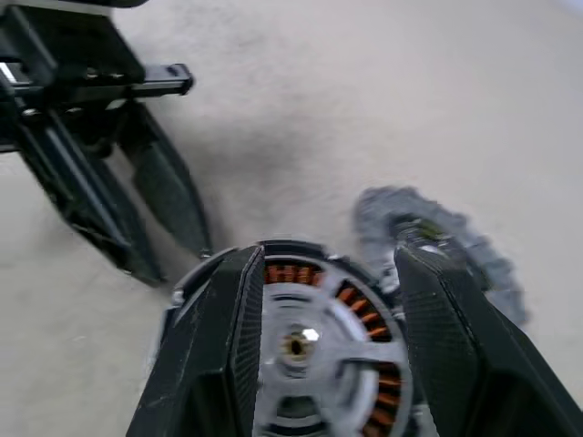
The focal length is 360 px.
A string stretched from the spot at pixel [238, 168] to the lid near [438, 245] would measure 11.9cm.
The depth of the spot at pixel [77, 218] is 12.4cm.
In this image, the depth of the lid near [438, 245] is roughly 19.0cm.
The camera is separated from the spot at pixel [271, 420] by 12.0cm.
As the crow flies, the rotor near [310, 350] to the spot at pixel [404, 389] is 3.5cm.
